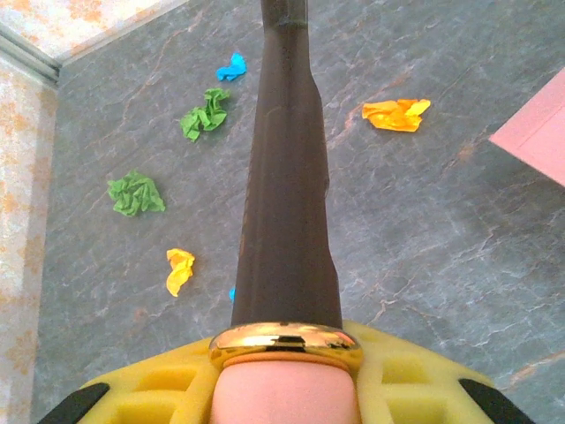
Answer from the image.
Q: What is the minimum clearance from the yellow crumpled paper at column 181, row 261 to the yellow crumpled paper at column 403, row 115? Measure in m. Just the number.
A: 0.23
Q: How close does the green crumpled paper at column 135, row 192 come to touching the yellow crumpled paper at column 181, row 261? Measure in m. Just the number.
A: 0.06
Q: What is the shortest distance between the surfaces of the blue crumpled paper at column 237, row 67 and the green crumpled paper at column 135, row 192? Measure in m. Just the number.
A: 0.15
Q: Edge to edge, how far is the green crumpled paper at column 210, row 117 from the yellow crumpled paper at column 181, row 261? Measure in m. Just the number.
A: 0.13
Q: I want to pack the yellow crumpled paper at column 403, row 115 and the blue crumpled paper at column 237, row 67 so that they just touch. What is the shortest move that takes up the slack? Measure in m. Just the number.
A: 0.16
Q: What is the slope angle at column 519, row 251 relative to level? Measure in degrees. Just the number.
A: 0
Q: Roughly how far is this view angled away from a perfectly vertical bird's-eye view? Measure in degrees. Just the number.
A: 27
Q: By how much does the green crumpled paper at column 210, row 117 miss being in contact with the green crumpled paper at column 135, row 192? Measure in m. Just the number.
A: 0.07
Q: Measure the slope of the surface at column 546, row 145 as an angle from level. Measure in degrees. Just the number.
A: 7
